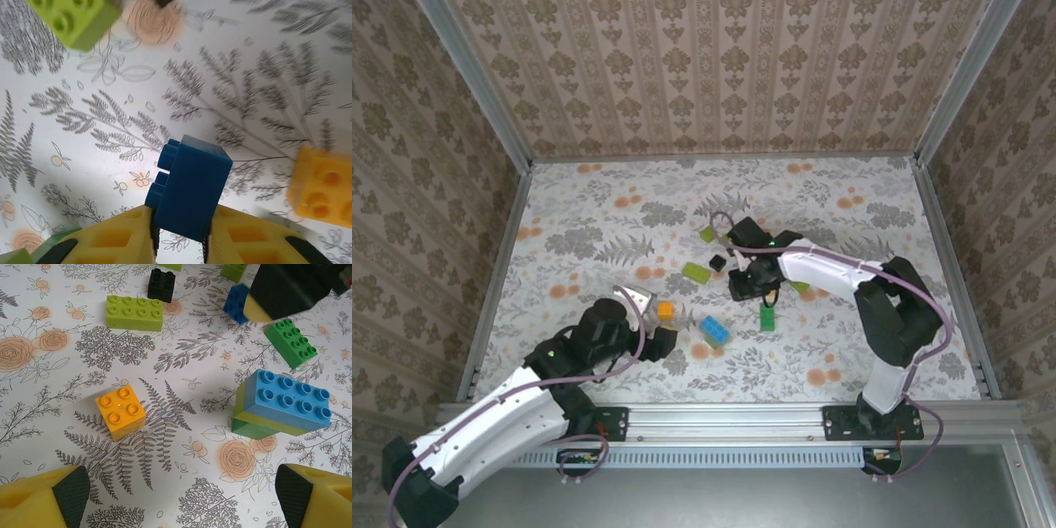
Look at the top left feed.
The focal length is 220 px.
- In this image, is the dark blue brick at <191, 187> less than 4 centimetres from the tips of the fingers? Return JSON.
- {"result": true}
